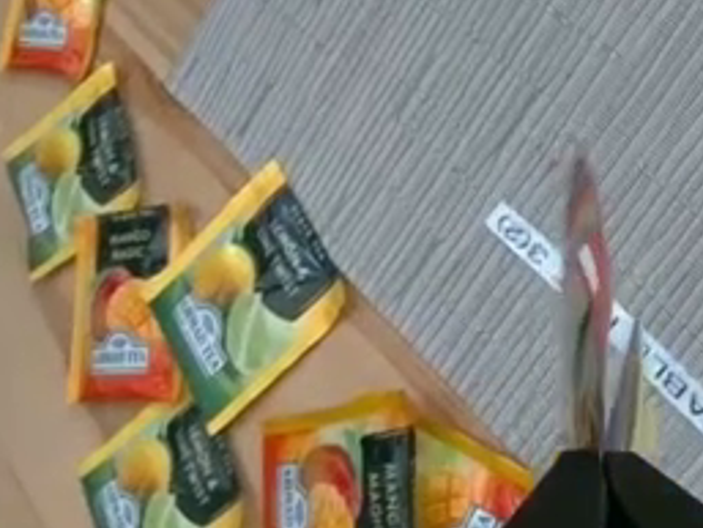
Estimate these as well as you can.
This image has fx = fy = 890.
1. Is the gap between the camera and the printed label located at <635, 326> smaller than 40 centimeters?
Yes
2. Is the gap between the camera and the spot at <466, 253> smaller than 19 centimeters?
No
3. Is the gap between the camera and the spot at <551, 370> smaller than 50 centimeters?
Yes
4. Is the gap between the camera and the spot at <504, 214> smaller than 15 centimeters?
No
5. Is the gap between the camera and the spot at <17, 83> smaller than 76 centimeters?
Yes
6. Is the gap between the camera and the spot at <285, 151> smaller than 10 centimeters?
No
